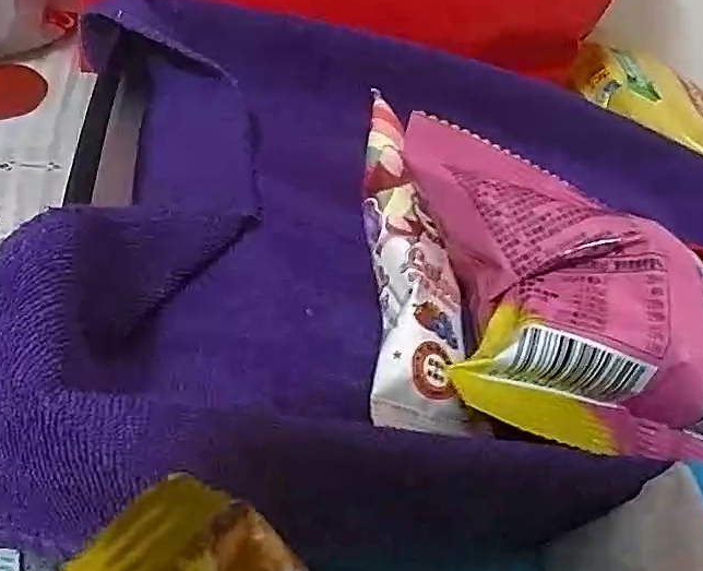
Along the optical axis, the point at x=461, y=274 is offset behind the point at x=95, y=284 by 44 mm.
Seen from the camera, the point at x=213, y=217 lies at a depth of 193 mm.
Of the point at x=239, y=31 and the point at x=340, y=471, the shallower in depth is the point at x=340, y=471.
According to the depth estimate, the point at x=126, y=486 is 104 mm from the camera.
